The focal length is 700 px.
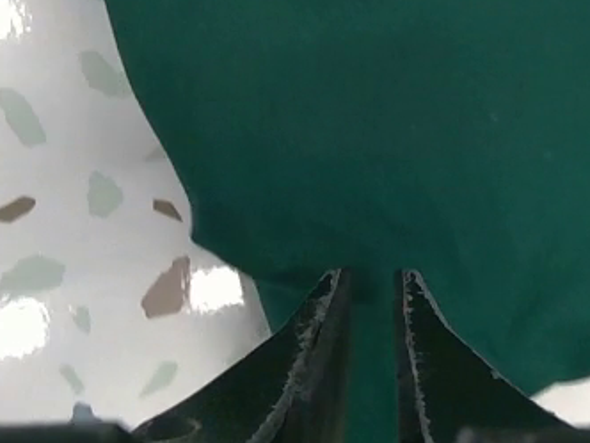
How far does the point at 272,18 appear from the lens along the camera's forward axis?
16.8cm

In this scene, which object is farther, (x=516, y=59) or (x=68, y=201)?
(x=68, y=201)

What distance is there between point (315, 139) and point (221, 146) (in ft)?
0.076

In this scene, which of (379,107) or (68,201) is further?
(68,201)

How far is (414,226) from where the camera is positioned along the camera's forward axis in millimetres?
184

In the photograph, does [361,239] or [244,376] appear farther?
[361,239]

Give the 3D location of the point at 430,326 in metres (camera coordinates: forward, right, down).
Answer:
(0.108, 0.021, 0.016)

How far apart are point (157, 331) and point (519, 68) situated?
14.5 cm

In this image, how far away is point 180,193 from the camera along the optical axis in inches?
9.27

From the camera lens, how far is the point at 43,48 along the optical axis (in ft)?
0.714

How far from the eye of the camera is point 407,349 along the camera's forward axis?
9.9 centimetres

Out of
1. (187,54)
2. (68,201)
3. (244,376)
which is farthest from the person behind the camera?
(68,201)

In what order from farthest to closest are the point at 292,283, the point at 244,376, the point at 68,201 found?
the point at 68,201 → the point at 292,283 → the point at 244,376

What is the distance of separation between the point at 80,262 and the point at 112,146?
38mm

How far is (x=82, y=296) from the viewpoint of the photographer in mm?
235

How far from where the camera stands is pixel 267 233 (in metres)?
0.182

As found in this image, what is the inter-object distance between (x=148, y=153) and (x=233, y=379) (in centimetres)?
14.9

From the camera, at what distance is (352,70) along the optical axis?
0.572 ft

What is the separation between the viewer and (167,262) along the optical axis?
0.783ft

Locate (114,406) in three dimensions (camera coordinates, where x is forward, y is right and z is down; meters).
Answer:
(0.244, -0.058, 0.060)

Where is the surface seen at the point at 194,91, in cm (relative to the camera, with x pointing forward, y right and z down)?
(16.8, -2.3, -3.1)

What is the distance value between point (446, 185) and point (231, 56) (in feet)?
0.214
